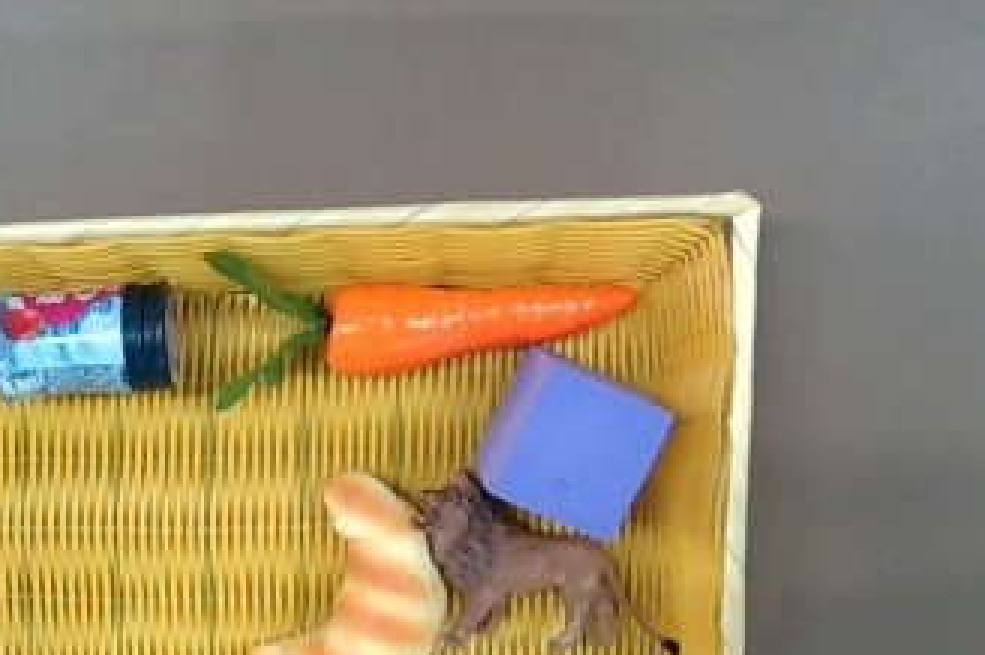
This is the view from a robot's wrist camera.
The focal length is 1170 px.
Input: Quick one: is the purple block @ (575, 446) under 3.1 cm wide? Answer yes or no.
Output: no
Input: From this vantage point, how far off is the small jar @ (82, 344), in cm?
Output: Roughly 49.5 cm.
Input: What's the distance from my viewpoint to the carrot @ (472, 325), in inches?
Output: Looks like 20.4 in.
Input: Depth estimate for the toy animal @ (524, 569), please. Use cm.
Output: It's about 52.6 cm away.
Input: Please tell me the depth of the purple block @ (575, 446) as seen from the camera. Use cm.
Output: The purple block @ (575, 446) sits about 49.0 cm away.
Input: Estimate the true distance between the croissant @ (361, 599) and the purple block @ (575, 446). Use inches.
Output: It's about 4.9 in.
